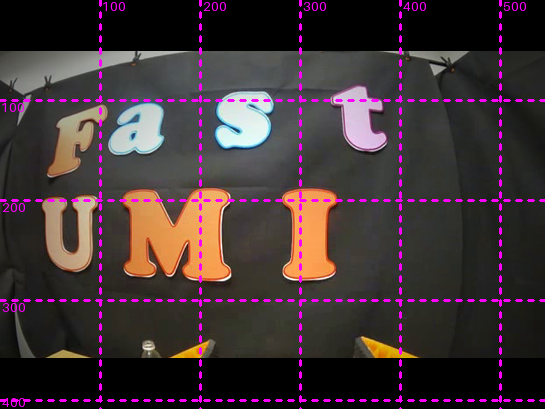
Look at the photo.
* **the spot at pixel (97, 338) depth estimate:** 74.6cm
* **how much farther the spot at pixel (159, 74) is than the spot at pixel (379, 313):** 14.0cm
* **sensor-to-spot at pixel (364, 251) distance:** 80.4cm
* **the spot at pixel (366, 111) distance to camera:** 88.3cm
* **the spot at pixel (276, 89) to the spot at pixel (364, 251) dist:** 67.2cm
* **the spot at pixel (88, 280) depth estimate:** 77.8cm
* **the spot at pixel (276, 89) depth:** 89.9cm
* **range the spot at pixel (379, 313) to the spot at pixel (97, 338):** 97.3cm
